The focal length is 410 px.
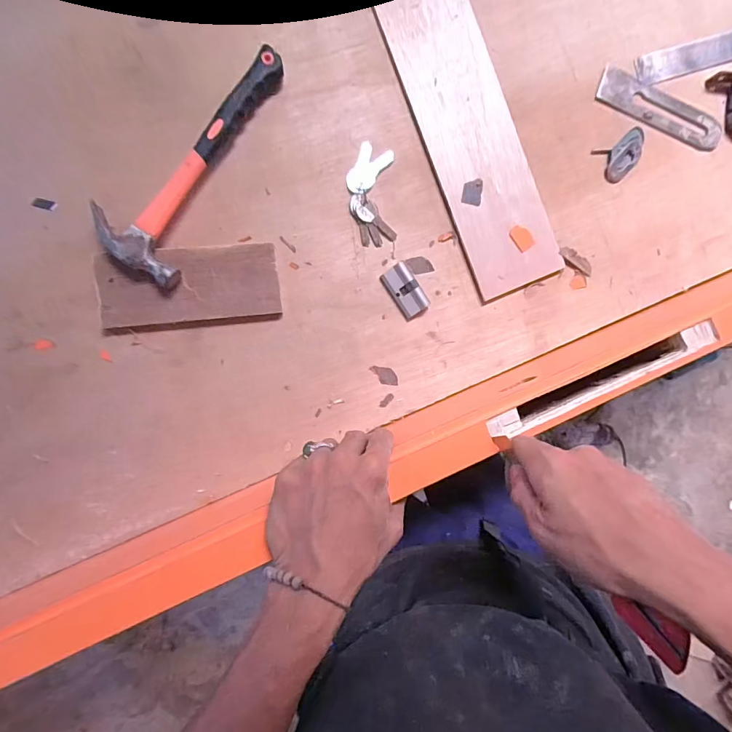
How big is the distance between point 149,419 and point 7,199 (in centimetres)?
25.5

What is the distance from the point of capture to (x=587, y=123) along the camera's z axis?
1.683 ft

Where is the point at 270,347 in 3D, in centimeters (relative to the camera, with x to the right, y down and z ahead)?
(-10.7, -2.1, 46.3)

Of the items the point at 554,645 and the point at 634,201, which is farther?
the point at 634,201

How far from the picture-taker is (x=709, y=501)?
5.217ft

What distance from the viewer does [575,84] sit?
1.666ft

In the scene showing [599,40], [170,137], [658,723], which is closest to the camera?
[658,723]

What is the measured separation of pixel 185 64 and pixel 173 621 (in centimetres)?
144.8

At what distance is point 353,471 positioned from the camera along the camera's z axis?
30.5 centimetres

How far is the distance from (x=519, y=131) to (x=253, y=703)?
600 millimetres

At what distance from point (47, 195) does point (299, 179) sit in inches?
9.78

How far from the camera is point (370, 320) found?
1.578 feet

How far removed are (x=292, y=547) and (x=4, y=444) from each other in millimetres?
357

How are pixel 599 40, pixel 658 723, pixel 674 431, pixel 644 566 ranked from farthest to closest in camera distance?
pixel 674 431, pixel 599 40, pixel 658 723, pixel 644 566

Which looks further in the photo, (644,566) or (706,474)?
(706,474)

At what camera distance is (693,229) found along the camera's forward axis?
54.7cm

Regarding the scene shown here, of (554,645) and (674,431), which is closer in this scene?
(554,645)

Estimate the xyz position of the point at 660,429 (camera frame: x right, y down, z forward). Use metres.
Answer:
(1.103, 0.239, 1.549)

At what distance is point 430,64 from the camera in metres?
0.474

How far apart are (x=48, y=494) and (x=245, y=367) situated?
0.244 metres

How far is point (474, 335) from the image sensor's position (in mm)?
502

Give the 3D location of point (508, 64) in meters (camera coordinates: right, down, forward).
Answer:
(0.168, -0.355, 0.487)

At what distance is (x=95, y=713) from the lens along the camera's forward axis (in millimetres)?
1252
